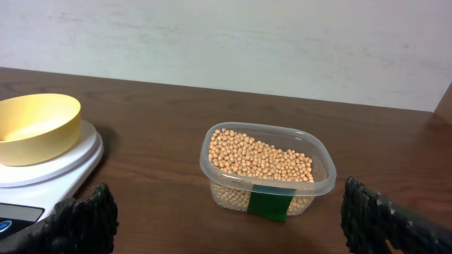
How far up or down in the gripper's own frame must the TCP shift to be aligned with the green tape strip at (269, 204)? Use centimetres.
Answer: 12.5 down
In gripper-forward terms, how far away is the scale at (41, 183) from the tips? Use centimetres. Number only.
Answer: 14.4
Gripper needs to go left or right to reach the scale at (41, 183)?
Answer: left
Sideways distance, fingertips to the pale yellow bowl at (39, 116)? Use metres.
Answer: 0.268 to the left
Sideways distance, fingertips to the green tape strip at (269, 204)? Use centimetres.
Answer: 5.3 to the right
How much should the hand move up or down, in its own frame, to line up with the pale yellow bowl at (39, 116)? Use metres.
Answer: 0.053 down
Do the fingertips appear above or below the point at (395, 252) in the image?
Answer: above
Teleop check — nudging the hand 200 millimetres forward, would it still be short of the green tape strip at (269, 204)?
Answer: no
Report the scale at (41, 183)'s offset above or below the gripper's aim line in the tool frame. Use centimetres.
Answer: 10.5 down
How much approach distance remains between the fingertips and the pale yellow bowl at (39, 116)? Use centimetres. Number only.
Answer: 23.0
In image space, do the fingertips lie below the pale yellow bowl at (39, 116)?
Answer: yes
